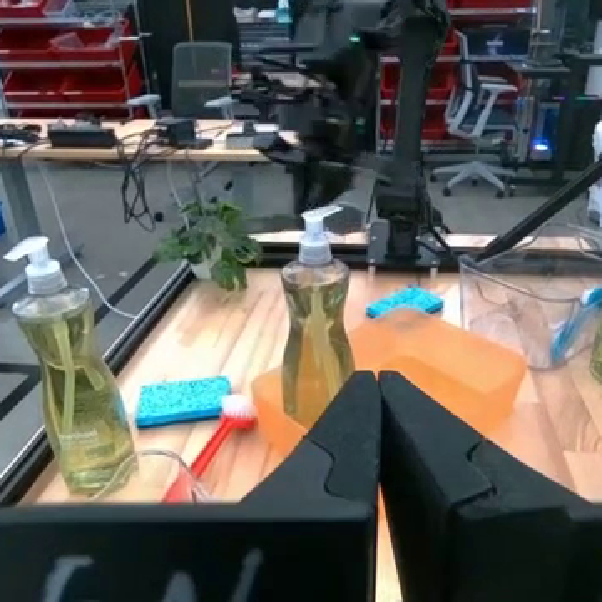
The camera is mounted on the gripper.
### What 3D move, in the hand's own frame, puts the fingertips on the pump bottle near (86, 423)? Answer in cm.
In the tool frame, the offset from the fingertips to the pump bottle near (86, 423) is 23.1 centimeters to the left, 21.0 centimeters down and 32.2 centimeters forward.

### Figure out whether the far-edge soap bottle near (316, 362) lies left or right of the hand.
The far-edge soap bottle near (316, 362)? left.

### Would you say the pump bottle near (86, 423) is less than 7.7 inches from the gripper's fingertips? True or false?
false

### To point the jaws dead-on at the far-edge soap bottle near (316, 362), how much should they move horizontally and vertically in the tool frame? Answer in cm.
It's 2.4 centimeters to the left and 16.1 centimeters down.

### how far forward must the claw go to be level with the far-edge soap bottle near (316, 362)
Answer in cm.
It's 35.1 centimeters.

